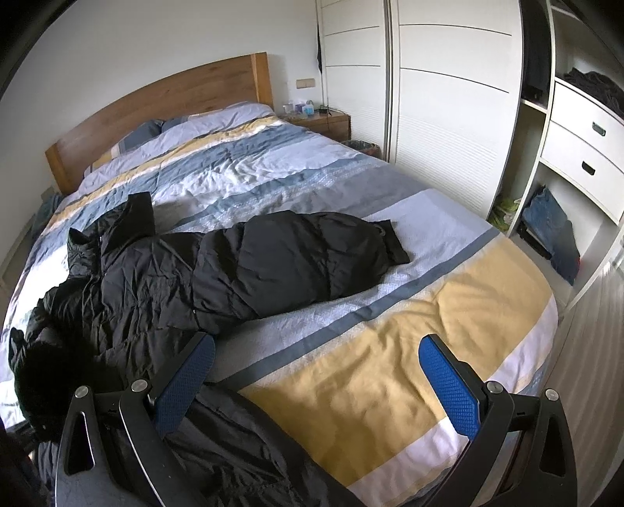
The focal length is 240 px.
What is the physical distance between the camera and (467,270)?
1.185 ft

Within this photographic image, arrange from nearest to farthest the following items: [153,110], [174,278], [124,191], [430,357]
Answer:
[430,357] → [174,278] → [124,191] → [153,110]

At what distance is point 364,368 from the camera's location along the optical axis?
0.279 metres

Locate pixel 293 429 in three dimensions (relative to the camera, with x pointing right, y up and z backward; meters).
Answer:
(-0.027, -0.187, -0.228)

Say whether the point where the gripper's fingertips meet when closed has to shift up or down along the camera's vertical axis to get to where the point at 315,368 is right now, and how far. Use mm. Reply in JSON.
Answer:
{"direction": "down", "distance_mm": 91}

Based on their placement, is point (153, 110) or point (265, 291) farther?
point (153, 110)

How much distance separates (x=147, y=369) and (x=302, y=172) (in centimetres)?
58.7

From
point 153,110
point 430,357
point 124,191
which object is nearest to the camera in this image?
point 430,357

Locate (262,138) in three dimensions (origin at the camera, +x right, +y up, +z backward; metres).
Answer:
(-0.240, 0.566, -0.947)

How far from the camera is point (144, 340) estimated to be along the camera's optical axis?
0.244 metres

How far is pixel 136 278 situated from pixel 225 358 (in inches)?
9.13

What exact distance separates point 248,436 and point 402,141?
1555 mm

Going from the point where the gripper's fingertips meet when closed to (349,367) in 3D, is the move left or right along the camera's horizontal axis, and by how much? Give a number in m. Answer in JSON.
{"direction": "right", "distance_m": 0.039}

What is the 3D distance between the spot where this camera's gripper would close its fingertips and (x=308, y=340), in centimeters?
19.0

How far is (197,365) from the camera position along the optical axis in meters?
0.087

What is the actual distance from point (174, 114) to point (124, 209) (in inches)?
51.97

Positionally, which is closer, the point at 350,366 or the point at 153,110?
the point at 350,366

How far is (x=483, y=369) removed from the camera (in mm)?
249

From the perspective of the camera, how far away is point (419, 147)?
1.189 m

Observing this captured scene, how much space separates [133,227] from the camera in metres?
0.430

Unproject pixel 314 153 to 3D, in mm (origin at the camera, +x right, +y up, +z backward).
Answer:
(-6, 365, -730)

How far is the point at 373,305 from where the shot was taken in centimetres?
34.0

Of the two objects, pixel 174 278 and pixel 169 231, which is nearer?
pixel 174 278

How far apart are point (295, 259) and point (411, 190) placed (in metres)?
0.363

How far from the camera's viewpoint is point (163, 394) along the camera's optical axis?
60mm

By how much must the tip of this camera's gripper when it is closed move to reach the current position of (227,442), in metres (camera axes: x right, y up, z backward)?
(-0.090, -0.140, -0.051)

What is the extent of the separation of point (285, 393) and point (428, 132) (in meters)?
1.372
